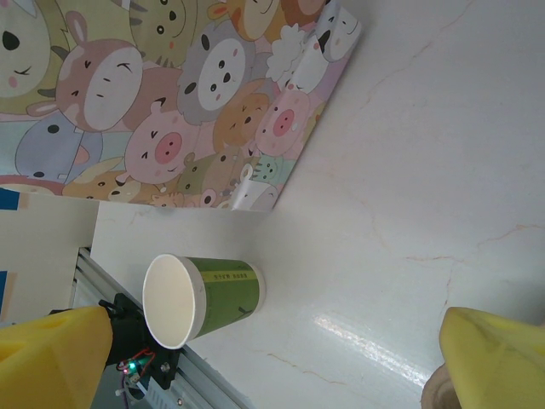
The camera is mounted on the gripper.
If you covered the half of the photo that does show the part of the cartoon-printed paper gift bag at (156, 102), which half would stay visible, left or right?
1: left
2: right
2: right

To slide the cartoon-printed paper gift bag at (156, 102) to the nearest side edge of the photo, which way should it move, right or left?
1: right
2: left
2: left

